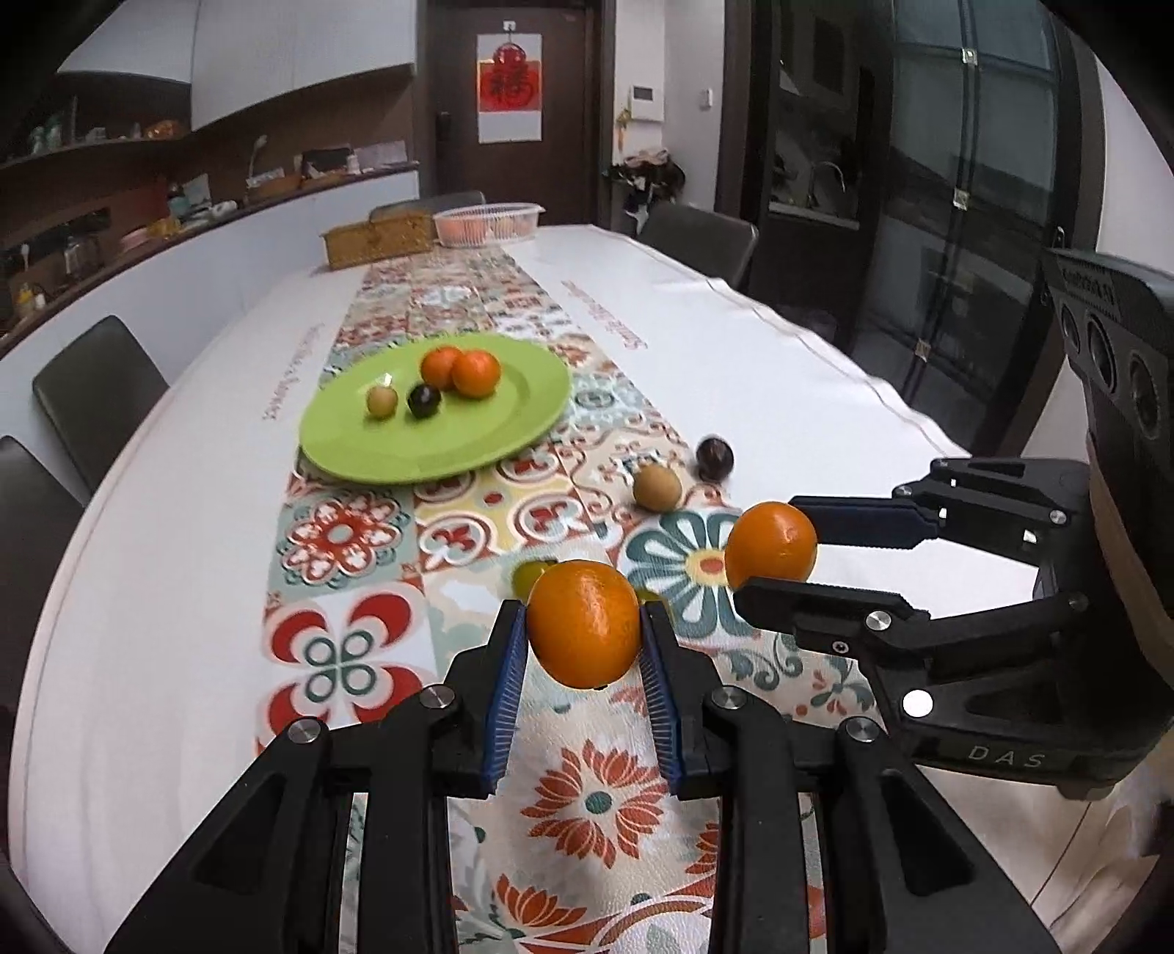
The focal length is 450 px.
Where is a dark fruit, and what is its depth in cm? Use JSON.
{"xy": [715, 455], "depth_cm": 28.1}
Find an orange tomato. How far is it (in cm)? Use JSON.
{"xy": [580, 610], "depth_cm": 11.1}
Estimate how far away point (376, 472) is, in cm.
26.5
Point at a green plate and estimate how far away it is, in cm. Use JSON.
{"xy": [467, 435], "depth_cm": 31.6}
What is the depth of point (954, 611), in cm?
20.7
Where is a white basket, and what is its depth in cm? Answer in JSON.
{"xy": [499, 223], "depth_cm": 85.4}
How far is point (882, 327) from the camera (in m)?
1.170
